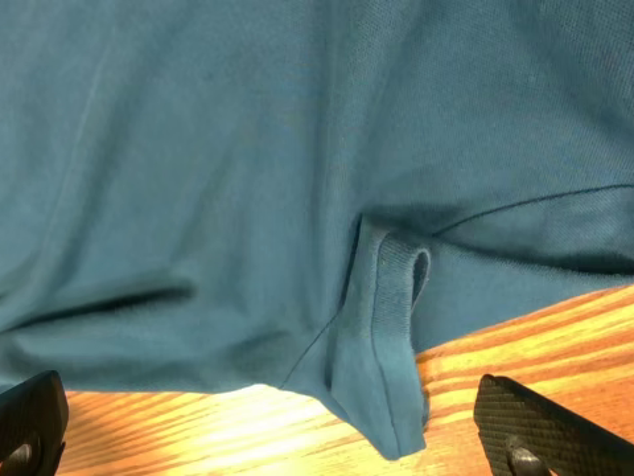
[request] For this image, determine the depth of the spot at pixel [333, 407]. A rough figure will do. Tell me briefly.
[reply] Approximately 26cm.
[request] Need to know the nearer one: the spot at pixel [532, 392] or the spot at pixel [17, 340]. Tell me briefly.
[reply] Going with the spot at pixel [532, 392].
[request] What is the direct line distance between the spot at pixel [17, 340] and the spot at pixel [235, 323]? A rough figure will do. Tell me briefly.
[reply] Around 18cm.
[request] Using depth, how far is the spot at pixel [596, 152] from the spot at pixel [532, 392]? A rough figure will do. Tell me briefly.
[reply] ~14cm
